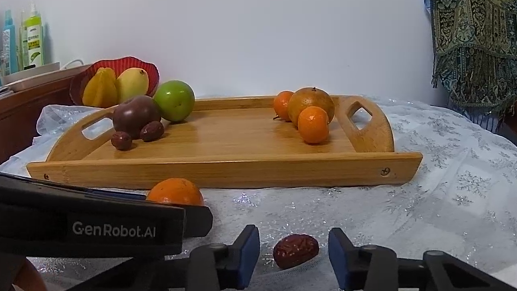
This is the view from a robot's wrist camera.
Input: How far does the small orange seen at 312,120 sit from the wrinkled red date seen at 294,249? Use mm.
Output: 158 mm
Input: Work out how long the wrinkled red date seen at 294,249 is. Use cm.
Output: 2.6 cm
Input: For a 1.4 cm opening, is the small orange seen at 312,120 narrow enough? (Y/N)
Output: N
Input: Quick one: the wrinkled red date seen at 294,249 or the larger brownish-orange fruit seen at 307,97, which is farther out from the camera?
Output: the larger brownish-orange fruit
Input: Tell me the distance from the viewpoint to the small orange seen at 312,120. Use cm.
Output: 28.7 cm
